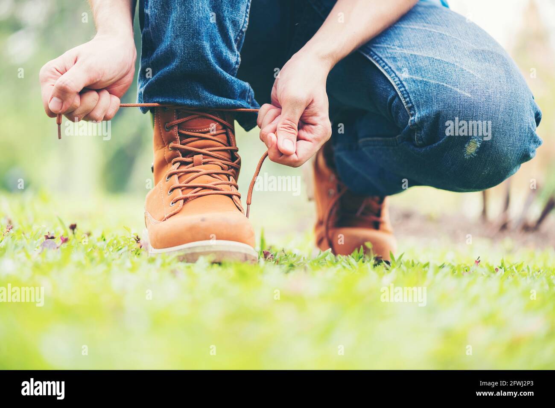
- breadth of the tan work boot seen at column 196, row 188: 3.7 inches.
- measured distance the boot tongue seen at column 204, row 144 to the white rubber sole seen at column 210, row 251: 5.1 inches.
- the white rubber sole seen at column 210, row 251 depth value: 25.2 inches.
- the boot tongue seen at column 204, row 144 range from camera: 28.0 inches.
